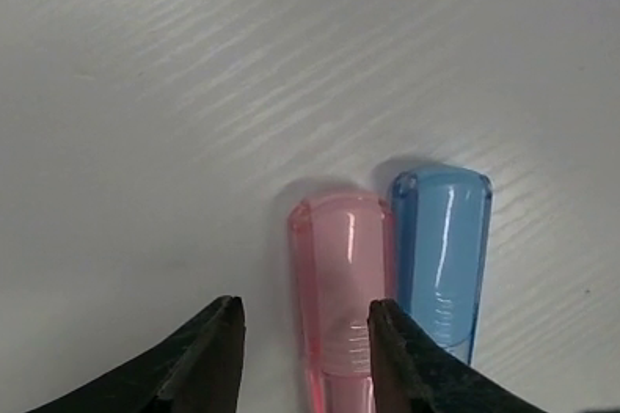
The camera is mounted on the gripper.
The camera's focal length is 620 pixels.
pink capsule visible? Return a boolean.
True
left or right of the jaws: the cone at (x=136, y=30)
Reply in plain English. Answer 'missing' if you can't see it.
missing
